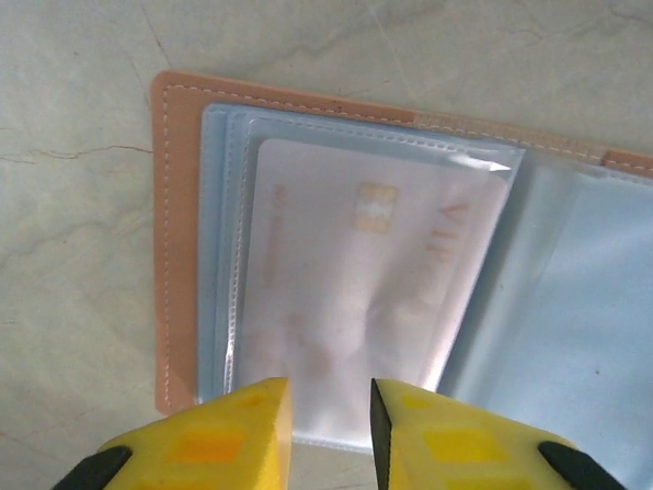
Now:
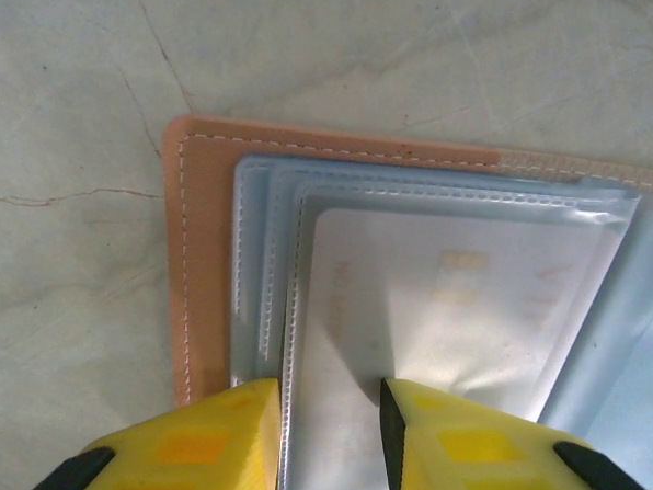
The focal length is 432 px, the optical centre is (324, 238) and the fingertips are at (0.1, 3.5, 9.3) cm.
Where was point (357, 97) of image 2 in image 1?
[301, 73]
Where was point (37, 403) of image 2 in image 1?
[64, 326]
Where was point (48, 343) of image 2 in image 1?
[73, 273]
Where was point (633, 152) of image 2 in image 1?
[532, 119]
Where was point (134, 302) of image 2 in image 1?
[137, 239]
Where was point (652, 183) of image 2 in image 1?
[544, 145]
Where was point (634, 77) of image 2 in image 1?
[522, 55]
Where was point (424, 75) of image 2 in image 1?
[351, 56]
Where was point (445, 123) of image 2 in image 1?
[371, 94]
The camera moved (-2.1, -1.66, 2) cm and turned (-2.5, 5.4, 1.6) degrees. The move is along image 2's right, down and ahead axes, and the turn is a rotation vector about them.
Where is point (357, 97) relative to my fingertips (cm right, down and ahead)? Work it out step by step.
In image 1: (301, 73)
Lens distortion: small
Without the rotation = (301, 73) rotated by (2.5, -5.4, -1.6) degrees = (254, 51)
Disparity in x = 254 - 357 = -103 px
Pixels from centre = 254 - 324 = -70 px
Depth = (focal length * move right - pixels from centre * move ahead) / disparity = (432 * (-2.1) - (-70) * 2) / (-103) = (-907.2 - (-140)) / (-103) = -767.2 / (-103) = 7.4 cm
Right of the camera = (x - centre x) * depth / focal length = (357 - 324) * 7.4 / 432 = 0.6 cm
Down from the camera = (y - centre y) * depth / focal length = (97 - 238) * 7.4 / 432 = -2.4 cm
Offset = (right, down, depth) - fingertips = (0.6, -2.4, 7.4) - (0.1, 3.5, 9.3) = (0.5, -5.9, -1.9) cm
Would the fingertips close on that exact spot? no
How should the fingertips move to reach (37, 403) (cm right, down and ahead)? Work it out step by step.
In image 1: (64, 326)
Lens distortion: small
Without the rotation = (64, 326) rotated by (2.5, -5.4, -1.6) degrees = (10, 320)
Disparity in y = 320 - 403 = -83 px
Pixels from centre = 320 - 238 = 82 px
Depth = (focal length * move down - pixels from centre * move ahead) / disparity = (432 * (-1.66) - 82 * 2) / (-83) = (-717.12 - 164) / (-83) = -881.12 / (-83) = 10.6 cm
Right of the camera = (x - centre x) * depth / focal length = (37 - 324) * 10.6 / 432 = -7.0 cm
Down from the camera = (y - centre y) * depth / focal length = (403 - 238) * 10.6 / 432 = 4.0 cm
Offset = (right, down, depth) - fingertips = (-7.0, 4.0, 10.6) - (0.1, 3.5, 9.3) = (-7.1, 0.5, 1.3) cm
Would the fingertips close on that exact spot? no
